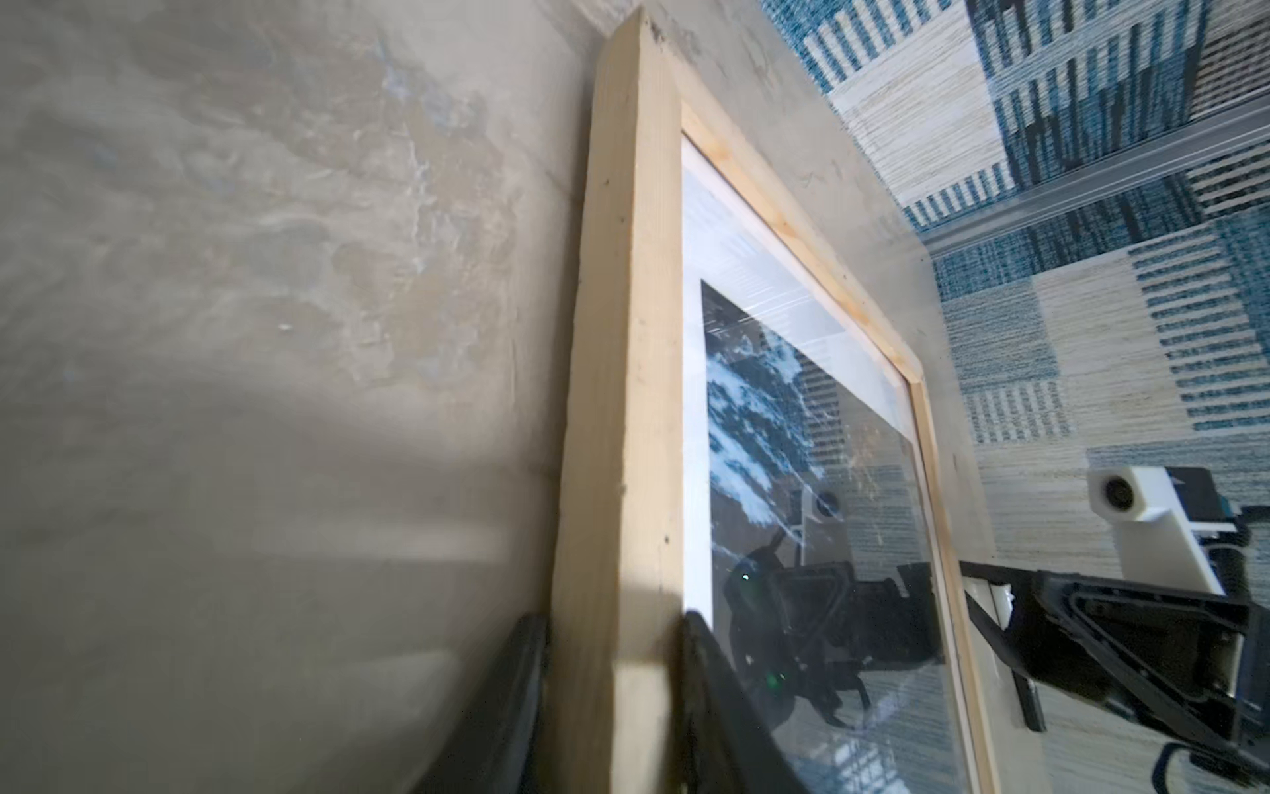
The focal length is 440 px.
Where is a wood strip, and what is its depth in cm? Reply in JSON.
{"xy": [619, 541], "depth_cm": 8.8}
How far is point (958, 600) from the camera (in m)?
0.299
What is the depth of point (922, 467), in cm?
32.1
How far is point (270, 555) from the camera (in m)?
0.074
